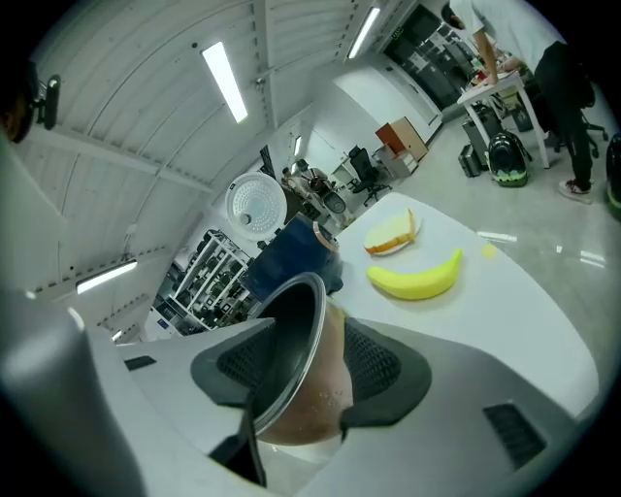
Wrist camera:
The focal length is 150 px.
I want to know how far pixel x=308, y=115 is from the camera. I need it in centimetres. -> 325.1 cm
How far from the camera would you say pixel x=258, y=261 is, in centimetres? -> 31.9 cm
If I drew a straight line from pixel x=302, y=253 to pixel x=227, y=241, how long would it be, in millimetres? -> 3274 mm
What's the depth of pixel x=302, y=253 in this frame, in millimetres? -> 329 mm
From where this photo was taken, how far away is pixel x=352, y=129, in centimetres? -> 274.2 cm
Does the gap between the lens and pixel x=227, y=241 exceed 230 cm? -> Yes
